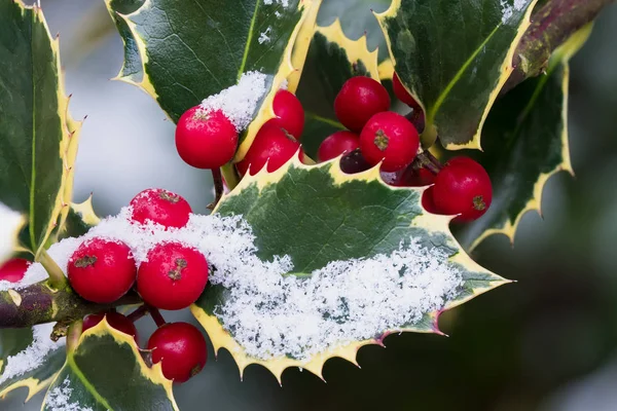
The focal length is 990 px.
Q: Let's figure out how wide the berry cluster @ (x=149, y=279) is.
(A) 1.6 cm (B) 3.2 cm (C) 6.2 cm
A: A
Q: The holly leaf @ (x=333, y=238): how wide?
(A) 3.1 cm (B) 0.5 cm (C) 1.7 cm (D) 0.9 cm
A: A
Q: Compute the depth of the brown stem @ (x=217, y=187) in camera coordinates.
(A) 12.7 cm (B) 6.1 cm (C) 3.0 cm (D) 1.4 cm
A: A
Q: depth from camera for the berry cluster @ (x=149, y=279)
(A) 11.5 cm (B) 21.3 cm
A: A
